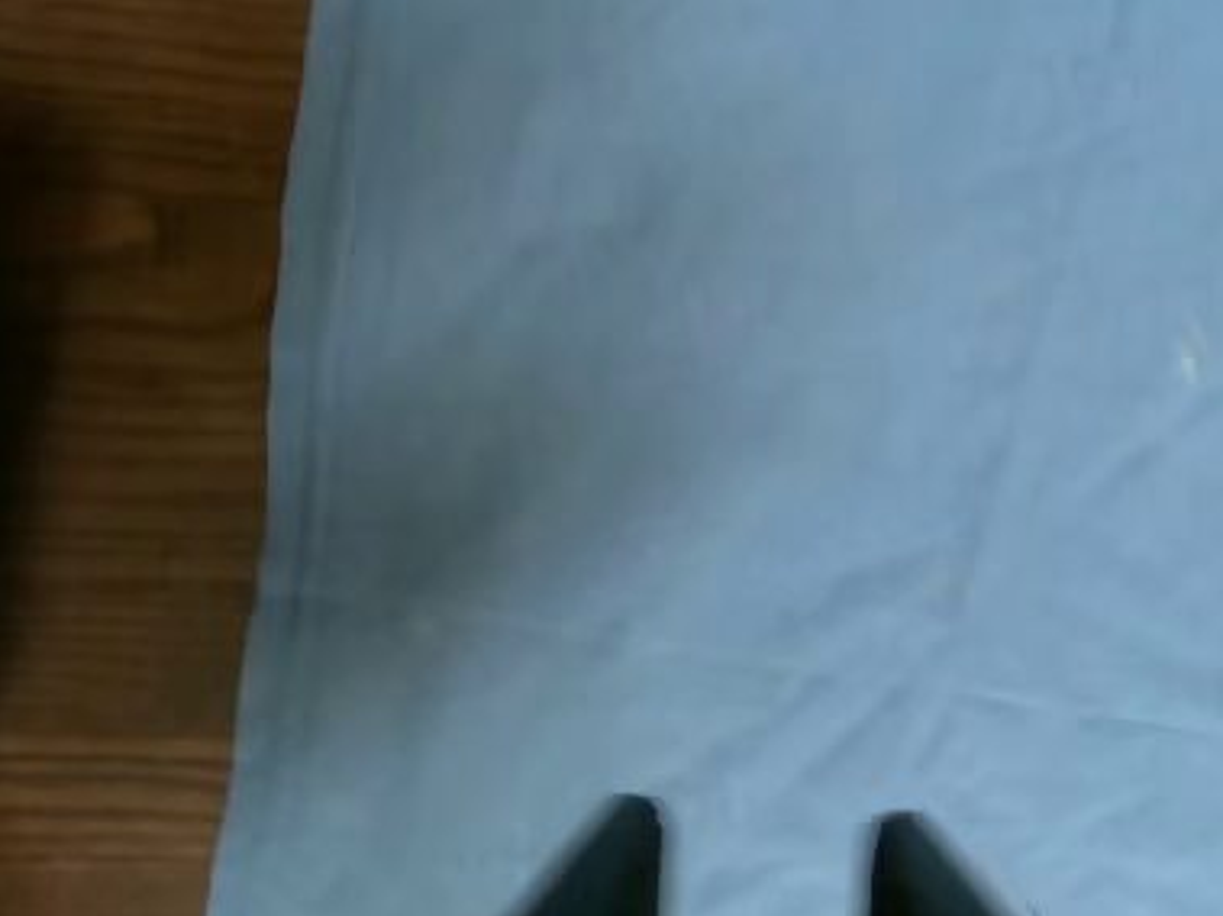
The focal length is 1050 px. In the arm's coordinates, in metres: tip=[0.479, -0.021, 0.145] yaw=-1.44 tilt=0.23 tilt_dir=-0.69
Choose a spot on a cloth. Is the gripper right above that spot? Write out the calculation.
Cloth: pixel (1037, 324)
Where the gripper would land: (657, 428)
Offset right in the picture ≈ 0.089 m
Offset up in the picture ≈ 0.023 m
Picture right, in the arm's axes = (cos(yaw), sin(yaw)) = (cos(-1.44), sin(-1.44)) = (0.130, -0.991)
Picture up, in the arm's axes = (-sin(yaw), cos(yaw)) = (0.991, 0.130)
Move = offset right × picture right + offset up × picture up = 0.089 × (0.130, -0.991) + 0.023 × (0.991, 0.130) = (0.034, -0.085) m
Target = tip + move = (0.479, -0.021) + (0.034, -0.085) = (0.513, -0.106) m
Length of the move = √(0.034² + (-0.085)²) = 0.092 m
Lined up (within 0.02 m)? 0.092 ≥ 0.02, so no
